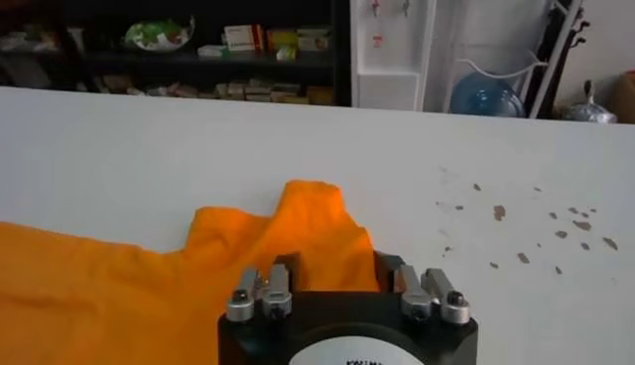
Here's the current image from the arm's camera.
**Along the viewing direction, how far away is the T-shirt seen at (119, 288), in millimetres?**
226 millimetres

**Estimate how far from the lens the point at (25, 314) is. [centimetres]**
21.7 centimetres

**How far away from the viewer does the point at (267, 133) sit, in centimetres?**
36.7 centimetres

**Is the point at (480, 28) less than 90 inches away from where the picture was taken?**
yep

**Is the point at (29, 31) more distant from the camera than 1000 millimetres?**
yep

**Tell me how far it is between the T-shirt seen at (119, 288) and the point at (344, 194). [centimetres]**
18.3 centimetres

